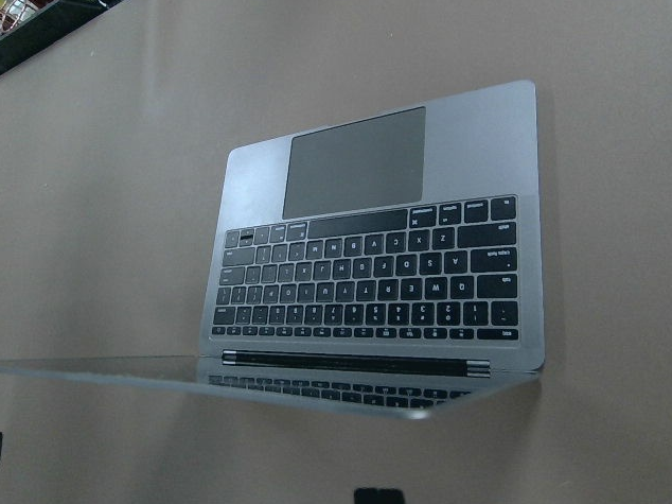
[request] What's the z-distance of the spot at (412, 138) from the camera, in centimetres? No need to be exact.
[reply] 40 centimetres
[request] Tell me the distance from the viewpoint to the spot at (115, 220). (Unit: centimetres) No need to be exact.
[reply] 61 centimetres
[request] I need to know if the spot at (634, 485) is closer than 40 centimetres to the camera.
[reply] yes
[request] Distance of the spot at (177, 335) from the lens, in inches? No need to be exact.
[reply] 19 inches
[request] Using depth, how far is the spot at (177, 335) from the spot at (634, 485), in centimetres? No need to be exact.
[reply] 40 centimetres
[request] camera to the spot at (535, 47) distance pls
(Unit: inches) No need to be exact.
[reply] 15 inches
